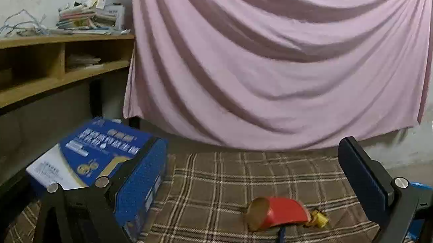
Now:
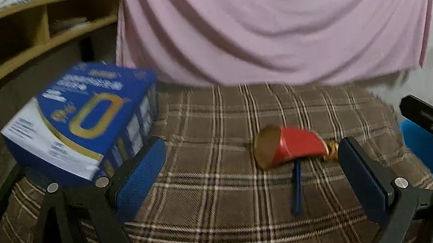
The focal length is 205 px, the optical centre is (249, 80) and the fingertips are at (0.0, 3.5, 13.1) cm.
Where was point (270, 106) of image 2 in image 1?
[264, 178]
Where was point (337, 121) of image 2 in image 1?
[323, 192]
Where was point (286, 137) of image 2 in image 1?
[274, 208]
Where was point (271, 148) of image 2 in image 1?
[261, 215]
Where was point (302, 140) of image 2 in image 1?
[288, 210]
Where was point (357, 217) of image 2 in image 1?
out of view
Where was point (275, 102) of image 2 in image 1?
[269, 174]
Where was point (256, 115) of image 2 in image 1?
[252, 184]
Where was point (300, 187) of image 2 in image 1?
out of view
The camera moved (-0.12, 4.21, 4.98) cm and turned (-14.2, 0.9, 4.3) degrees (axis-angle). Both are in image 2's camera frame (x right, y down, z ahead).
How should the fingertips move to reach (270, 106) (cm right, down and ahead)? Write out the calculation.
In image 1: (264, 178)
Lens distortion: too large to triangulate
Depth by eye: about 32.3 cm
Right of the camera = (x - centre x) * depth / focal length = (270 - 249) * 32.3 / 205 = 3.3 cm
Down from the camera = (y - centre y) * depth / focal length = (106 - 80) * 32.3 / 205 = 4.1 cm
From the fingertips = (right, down, depth) - fingertips = (3.3, 4.1, 32.3) - (0.0, 3.5, 13.1) = (3.3, 0.6, 19.2) cm
Between the fingers? no
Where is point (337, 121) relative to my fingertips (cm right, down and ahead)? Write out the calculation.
In image 1: (323, 192)
Lens distortion: too large to triangulate
Depth by eye: about 29.8 cm
Right of the camera: about 13.8 cm
Down from the camera: about 6.5 cm
From the fingertips = (right, down, depth) - fingertips = (13.8, 6.5, 29.8) - (0.0, 3.5, 13.1) = (13.8, 3.0, 16.7) cm
Between the fingers? no
